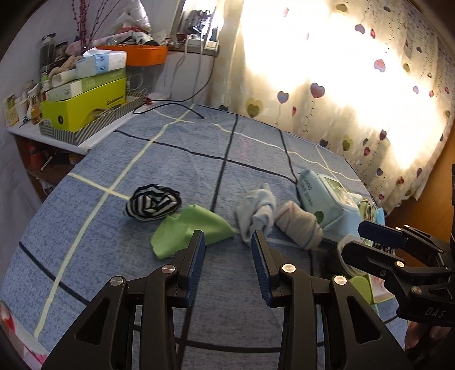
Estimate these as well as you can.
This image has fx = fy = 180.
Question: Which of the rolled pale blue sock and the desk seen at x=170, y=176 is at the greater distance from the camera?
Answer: desk

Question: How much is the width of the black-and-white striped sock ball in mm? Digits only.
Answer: 48

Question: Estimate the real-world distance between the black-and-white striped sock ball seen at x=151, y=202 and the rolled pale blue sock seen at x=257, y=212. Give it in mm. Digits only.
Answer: 133

